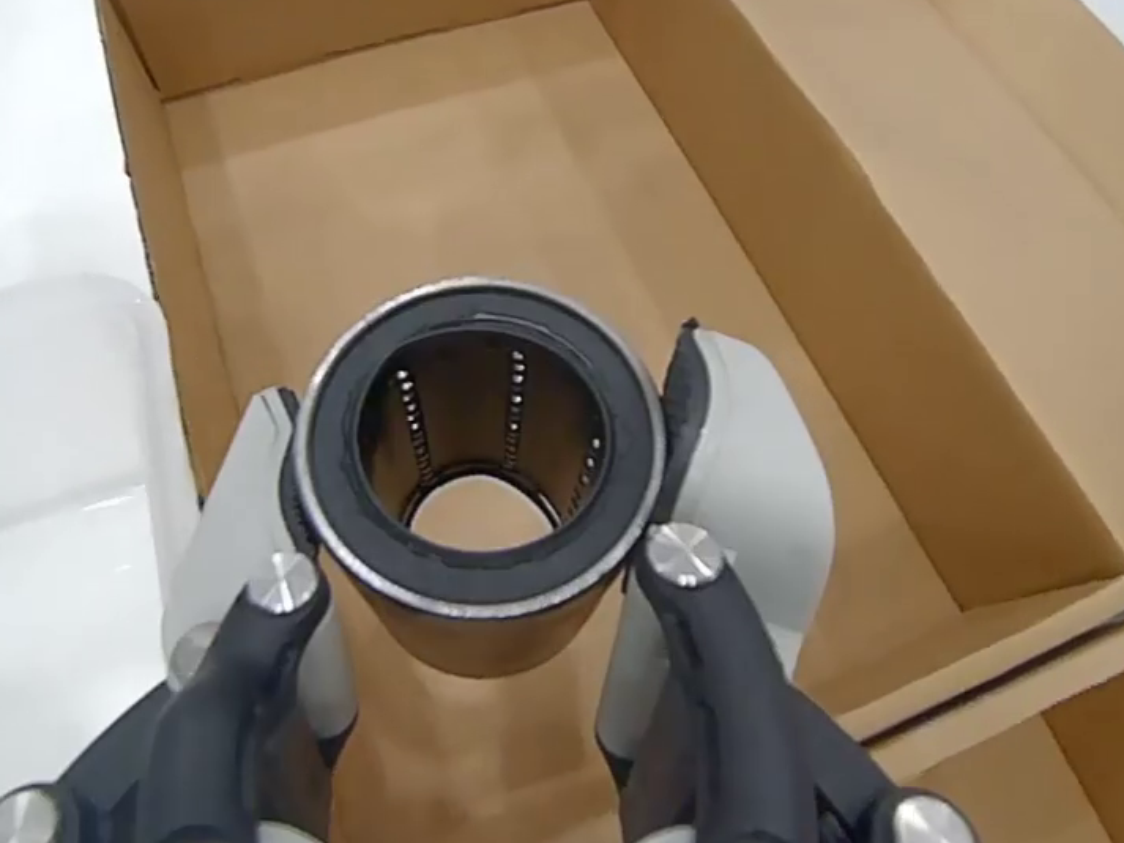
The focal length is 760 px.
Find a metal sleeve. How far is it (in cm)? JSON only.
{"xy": [473, 616], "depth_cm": 9.5}
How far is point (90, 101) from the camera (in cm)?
33.1
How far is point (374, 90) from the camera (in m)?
0.329
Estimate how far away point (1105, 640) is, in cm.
17.2
